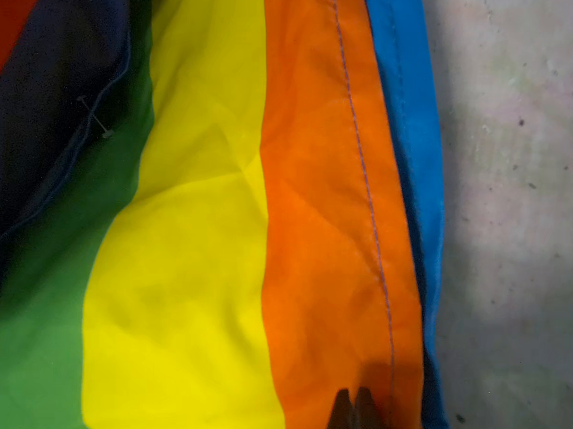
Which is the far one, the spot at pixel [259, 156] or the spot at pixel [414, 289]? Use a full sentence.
Of the spot at pixel [259, 156] and the spot at pixel [414, 289], the one farther from the camera is the spot at pixel [259, 156].

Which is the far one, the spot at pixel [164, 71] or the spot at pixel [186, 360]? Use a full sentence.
Of the spot at pixel [164, 71] and the spot at pixel [186, 360], the one farther from the camera is the spot at pixel [164, 71].

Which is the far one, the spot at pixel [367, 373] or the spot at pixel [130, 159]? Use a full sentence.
Of the spot at pixel [367, 373] and the spot at pixel [130, 159], the one farther from the camera is the spot at pixel [130, 159].

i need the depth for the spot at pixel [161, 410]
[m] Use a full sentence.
The range from the camera to the spot at pixel [161, 410] is 0.125 metres.

